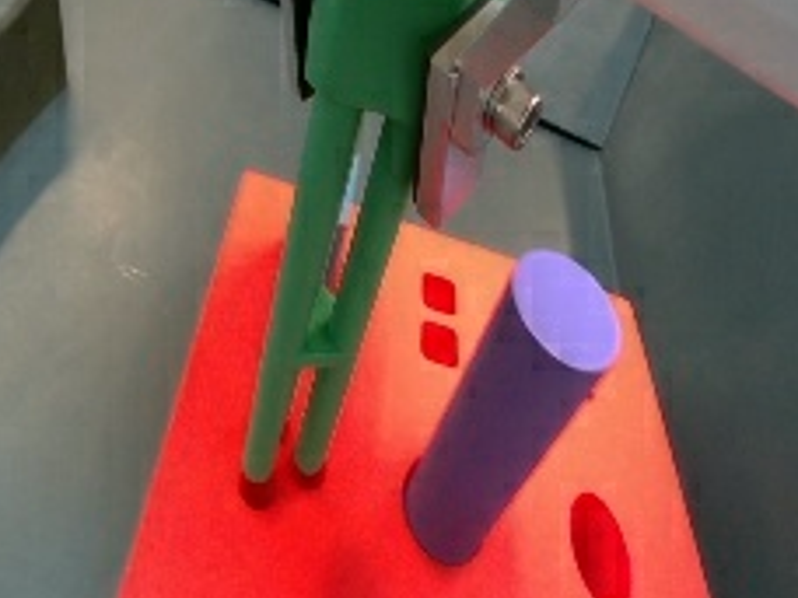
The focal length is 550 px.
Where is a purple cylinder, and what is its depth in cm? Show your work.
Pixel: (551, 330)
Edge pixels: (459, 387), (555, 436)
Size in pixels = √((555 - 459)² + (436 - 387)²) = 108 px
Physical size ≈ 3.1 cm
Distance = focal length × physical size / size in pixels = 550 × 3.1 / 108 = 15.8 cm
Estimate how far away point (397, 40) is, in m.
0.12
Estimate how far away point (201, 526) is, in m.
0.20
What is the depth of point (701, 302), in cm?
33.0
